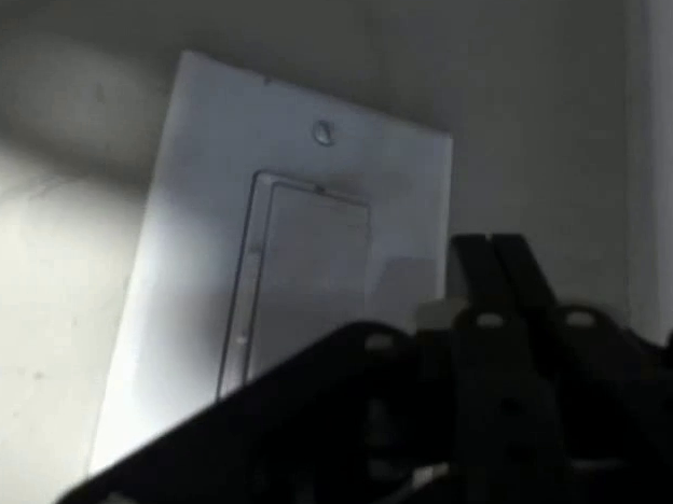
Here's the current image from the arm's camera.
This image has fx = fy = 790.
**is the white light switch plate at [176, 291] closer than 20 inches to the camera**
yes

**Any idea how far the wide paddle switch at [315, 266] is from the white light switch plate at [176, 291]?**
Approximately 1.4 inches.

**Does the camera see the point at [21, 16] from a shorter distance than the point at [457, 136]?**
yes

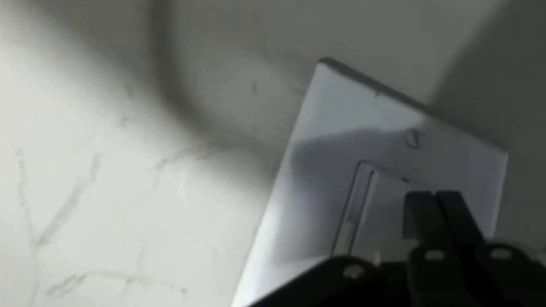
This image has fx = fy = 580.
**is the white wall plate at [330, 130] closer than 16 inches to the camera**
yes

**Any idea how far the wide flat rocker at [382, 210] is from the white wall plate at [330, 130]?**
Approximately 1.2 inches.

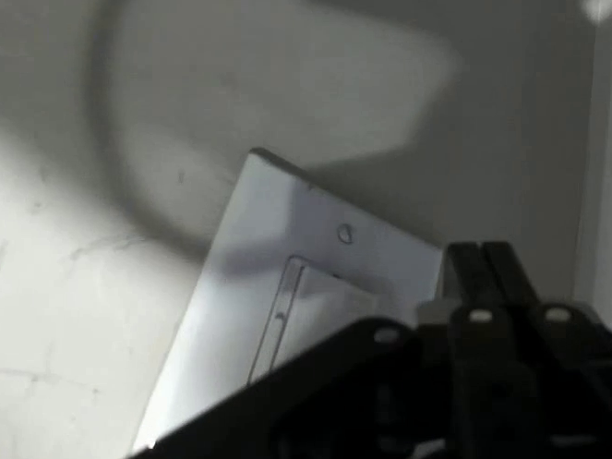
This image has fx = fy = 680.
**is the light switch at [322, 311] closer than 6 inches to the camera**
no

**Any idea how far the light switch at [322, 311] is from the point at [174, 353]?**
Approximately 1.9 inches.

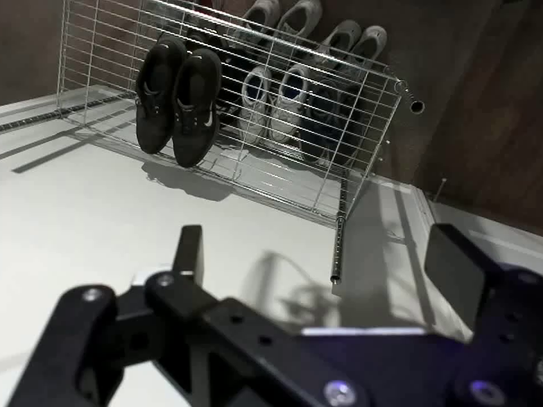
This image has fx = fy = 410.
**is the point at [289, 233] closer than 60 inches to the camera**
yes

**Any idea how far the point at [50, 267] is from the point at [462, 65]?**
Approximately 32.3 inches.

